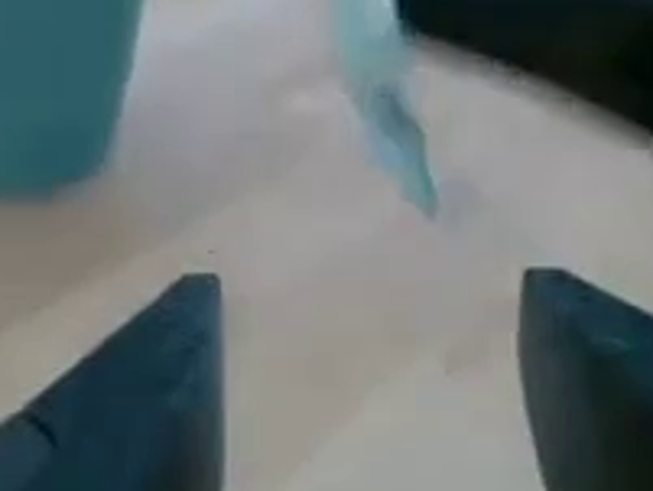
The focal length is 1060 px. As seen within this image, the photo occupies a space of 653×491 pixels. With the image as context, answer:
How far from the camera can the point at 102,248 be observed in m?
0.361

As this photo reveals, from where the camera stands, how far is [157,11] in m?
0.491

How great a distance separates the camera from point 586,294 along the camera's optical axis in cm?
10.1

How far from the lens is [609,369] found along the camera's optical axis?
8.6 centimetres

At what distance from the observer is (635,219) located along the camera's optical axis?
0.431 metres

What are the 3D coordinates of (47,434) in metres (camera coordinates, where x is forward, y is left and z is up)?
(0.072, 0.019, -0.013)

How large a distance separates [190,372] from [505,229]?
0.336 m

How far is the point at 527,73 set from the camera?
0.177 m

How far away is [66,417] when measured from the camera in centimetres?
7.4

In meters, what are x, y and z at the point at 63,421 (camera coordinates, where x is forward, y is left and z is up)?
(0.074, 0.018, -0.012)

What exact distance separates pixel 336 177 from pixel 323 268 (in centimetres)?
5.4

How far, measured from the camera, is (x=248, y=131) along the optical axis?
0.429m

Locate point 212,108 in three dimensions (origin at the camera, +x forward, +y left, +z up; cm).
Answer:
(43.7, 4.8, 5.8)

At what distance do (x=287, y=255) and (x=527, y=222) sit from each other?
0.101 m

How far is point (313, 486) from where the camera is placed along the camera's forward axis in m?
0.305
